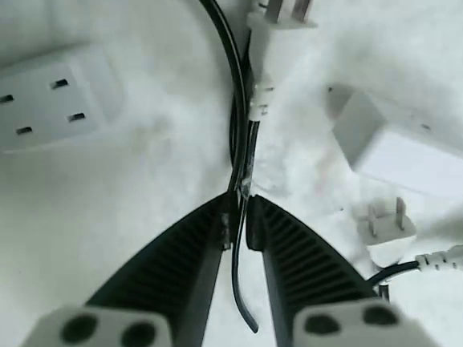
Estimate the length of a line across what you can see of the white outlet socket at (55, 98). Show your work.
Real size: about 3.1 cm
Edge pixels: (45, 53), (65, 138)
Size in pixels = sqrt((65 - 45)^2 + (138 - 53)^2) = 87 px
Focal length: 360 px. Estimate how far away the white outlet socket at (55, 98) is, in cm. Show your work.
Depth = focal length * real size / size in pixels = 360 * 3.1 / 87 = 12.8 cm
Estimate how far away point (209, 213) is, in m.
0.120
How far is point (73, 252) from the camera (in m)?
0.180
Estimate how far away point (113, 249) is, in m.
0.179
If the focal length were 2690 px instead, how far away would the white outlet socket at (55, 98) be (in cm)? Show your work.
Depth = focal length * real size / size in pixels = 2690 * 3.1 / 87 = 95.9 cm
